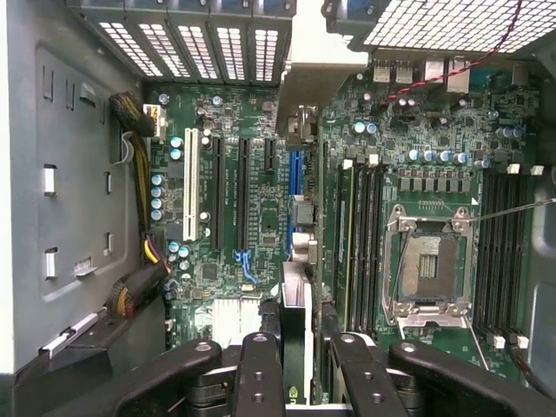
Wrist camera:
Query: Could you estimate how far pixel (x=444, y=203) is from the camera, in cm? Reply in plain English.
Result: The estimated depth of pixel (x=444, y=203) from the camera is 28.5 centimeters.
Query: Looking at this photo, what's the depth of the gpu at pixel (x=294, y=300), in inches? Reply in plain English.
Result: The camera sees the gpu at pixel (x=294, y=300) at a depth of 5.2 inches.
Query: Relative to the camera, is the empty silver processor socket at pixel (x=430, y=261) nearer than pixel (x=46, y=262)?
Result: Nope
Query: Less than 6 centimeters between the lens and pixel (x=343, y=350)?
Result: Nope
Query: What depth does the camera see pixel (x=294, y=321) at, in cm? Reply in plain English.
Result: The distance between the lens and pixel (x=294, y=321) is 12.7 centimeters.
